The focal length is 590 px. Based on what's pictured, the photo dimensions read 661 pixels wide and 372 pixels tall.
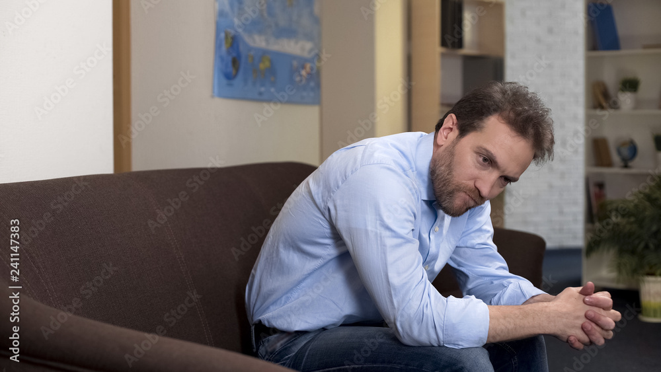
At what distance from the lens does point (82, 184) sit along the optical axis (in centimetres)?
139

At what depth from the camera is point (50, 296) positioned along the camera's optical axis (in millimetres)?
1177

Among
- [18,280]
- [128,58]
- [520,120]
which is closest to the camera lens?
[18,280]

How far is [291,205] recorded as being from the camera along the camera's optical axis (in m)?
1.41

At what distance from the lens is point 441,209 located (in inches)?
54.9

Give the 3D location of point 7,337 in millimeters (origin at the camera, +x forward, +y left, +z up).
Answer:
(938, 509, -240)

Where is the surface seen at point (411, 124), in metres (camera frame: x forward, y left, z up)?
(4.18, -0.57, 0.43)

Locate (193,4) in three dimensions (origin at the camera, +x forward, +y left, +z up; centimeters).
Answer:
(259, 60, 79)

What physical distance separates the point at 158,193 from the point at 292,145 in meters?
1.76

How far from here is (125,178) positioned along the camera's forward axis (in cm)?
152

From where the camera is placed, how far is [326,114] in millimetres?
3742

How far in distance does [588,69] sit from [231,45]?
2.45m

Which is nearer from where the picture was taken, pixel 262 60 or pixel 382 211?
pixel 382 211

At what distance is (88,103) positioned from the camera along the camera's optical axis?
1699mm

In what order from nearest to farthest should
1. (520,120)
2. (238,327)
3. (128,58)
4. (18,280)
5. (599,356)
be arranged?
1. (18,280)
2. (520,120)
3. (238,327)
4. (128,58)
5. (599,356)

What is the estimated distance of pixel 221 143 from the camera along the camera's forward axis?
277cm

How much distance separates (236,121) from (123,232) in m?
1.53

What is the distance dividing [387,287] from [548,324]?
379 millimetres

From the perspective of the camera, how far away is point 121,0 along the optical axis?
89.9 inches

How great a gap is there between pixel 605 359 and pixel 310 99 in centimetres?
203

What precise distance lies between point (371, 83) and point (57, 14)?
2.35 meters

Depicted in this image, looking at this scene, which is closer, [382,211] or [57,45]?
[382,211]

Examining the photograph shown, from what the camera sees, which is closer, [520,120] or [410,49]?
[520,120]
